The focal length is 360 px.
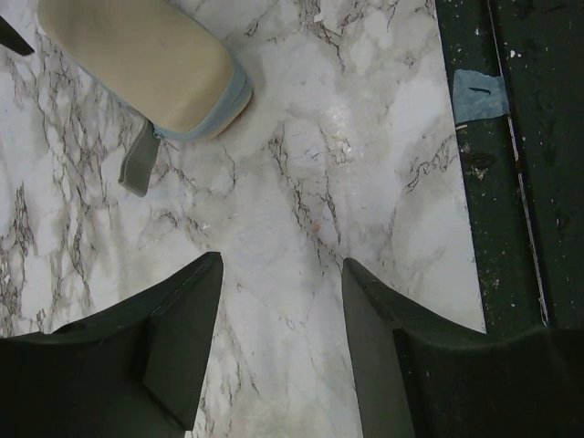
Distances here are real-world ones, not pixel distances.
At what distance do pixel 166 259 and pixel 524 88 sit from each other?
0.850 ft

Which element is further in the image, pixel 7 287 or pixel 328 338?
pixel 7 287

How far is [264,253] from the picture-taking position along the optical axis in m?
0.24

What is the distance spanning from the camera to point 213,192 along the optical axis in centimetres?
26.1

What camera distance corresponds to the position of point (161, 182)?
0.28 m

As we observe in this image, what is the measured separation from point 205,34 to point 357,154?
0.12 m

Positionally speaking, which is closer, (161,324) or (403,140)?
(161,324)

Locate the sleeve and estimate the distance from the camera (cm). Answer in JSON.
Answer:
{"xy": [138, 64], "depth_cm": 22.3}

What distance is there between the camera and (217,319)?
0.828 ft

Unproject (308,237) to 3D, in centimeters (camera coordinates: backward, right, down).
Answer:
(-23.3, 0.9, 0.9)

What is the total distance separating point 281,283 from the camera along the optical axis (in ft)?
0.78

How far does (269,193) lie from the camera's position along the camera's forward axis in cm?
24.5

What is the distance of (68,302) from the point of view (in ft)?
1.00

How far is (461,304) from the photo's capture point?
0.20 m

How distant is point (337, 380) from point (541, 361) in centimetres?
20.4

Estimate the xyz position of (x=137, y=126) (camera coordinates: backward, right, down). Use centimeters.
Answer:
(-29.2, -12.9, -8.0)

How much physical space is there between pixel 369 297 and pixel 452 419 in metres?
0.05
